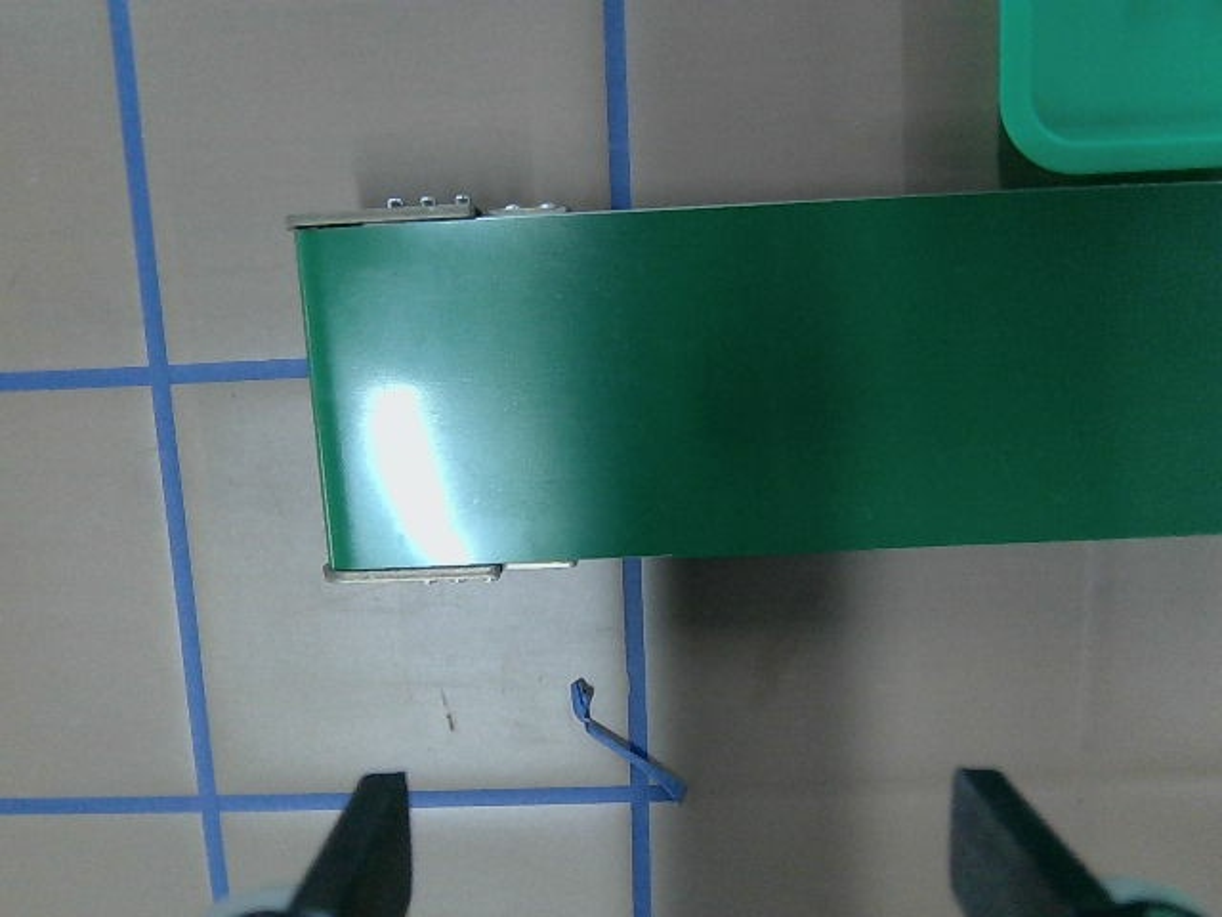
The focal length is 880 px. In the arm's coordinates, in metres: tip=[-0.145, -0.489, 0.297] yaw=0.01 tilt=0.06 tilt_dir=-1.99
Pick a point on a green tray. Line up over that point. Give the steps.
Green tray: at (1110, 81)
Going straight down, the gripper lands at: (657, 510)
Error right in the image: about 0.220 m
Error up in the image: about 0.193 m
Image right, in the arm's axes = (cos(yaw), sin(yaw)) = (cos(0.01), sin(0.01)) = (1.000, 0.010)
Image up, in the arm's axes = (-sin(yaw), cos(yaw)) = (-0.010, 1.000)
Move = error right * image right + error up * image up = 0.220 * (1.000, 0.010) + 0.193 * (-0.010, 1.000) = (0.218, 0.195) m
Goal = tip + move = (-0.145, -0.489) + (0.218, 0.195) = (0.073, -0.294) m
Length of the move = sqrt(0.218^2 + 0.195^2) = 0.292 m
Already lined up (within 0.02 m)? 0.292 >= 0.02, so no
